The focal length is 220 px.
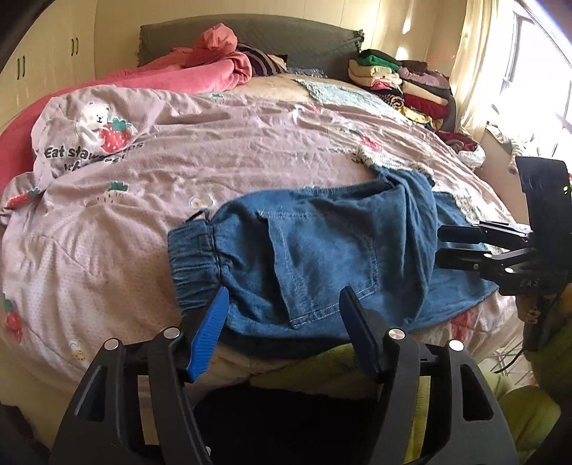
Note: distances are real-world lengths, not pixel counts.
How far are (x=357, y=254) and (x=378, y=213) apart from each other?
5.4 cm

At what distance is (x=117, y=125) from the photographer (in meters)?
0.32

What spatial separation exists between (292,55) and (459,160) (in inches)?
68.21

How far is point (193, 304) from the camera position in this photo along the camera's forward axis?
13.7 centimetres

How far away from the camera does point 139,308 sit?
15.4cm

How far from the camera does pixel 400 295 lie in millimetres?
191

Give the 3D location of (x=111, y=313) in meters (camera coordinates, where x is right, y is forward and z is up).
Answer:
(-0.159, 0.145, -0.072)

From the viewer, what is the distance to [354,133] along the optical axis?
480 millimetres

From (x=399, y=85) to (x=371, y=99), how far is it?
2.260 ft

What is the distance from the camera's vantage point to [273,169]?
320 mm

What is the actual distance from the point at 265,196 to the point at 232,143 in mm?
190

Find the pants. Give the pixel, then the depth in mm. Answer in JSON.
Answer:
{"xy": [321, 258], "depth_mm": 198}

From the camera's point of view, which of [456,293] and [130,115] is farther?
[130,115]

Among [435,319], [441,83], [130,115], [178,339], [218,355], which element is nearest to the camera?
[178,339]

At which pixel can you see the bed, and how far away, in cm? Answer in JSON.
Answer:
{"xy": [214, 171], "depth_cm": 30.0}

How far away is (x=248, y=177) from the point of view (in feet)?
0.97

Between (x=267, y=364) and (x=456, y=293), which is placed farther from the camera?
(x=456, y=293)

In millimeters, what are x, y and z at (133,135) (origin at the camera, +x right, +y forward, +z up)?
(-307, 335, 203)

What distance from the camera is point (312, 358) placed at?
145mm
